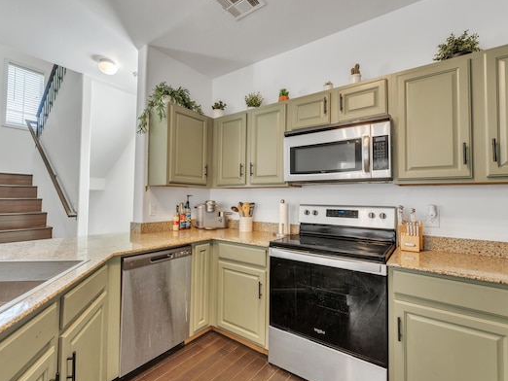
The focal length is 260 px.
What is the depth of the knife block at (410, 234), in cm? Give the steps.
Edges: (410, 221), (410, 251)
Real size: about 21.3 cm
Apparent size = 251 - 221 = 30 px
Depth = focal length * real size / apparent size = 260 * 21.3 / 30 = 184.6 cm
